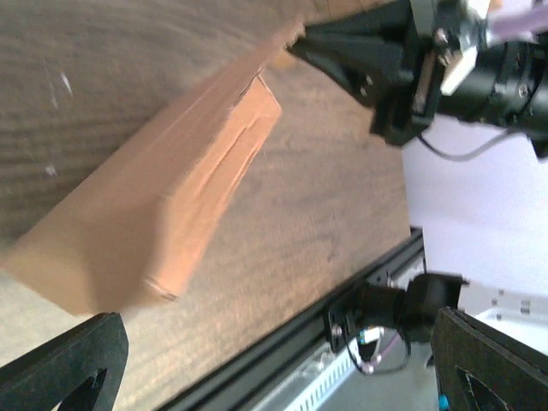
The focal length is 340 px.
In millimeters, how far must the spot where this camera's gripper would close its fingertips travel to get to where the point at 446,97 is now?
190

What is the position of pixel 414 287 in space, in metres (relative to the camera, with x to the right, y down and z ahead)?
(0.185, 0.106, 0.450)

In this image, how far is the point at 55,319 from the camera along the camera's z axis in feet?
0.733

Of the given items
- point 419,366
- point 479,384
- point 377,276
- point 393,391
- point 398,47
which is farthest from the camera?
point 419,366

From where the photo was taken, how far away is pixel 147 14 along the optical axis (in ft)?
0.931

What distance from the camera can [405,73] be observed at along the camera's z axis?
19.9 cm

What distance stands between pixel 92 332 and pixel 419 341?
43.7 centimetres

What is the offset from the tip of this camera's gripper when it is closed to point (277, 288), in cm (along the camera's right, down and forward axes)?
(0.0, 5.8, 29.7)

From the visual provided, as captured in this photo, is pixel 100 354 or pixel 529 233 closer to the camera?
pixel 100 354

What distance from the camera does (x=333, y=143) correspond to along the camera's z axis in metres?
0.497

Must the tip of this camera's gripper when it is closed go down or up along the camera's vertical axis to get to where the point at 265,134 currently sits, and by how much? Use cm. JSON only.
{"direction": "up", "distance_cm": 9.1}

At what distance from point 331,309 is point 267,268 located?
0.131 meters

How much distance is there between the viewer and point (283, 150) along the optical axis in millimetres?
412

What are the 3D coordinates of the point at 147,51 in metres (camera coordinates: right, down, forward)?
(-0.110, -0.133, 0.283)

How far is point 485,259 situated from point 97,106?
73.9 centimetres

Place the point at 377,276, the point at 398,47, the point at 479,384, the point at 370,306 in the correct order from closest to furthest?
the point at 479,384 < the point at 398,47 < the point at 370,306 < the point at 377,276

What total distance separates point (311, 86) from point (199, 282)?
1.000 feet

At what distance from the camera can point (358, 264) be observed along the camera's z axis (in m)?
0.537

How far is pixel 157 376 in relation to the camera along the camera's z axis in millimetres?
275

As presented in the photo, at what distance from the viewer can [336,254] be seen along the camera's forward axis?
0.489 m

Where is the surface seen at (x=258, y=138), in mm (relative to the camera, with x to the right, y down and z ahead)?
(-14, -51, 246)

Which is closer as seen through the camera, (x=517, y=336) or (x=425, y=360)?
(x=517, y=336)

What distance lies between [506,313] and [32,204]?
462 millimetres

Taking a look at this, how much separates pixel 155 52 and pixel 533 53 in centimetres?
27.7

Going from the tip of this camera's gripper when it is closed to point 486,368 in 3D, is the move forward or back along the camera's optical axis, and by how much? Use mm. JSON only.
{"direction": "back", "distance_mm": 24}

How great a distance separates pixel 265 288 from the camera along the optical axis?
376 millimetres

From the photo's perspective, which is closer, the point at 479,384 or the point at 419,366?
the point at 479,384
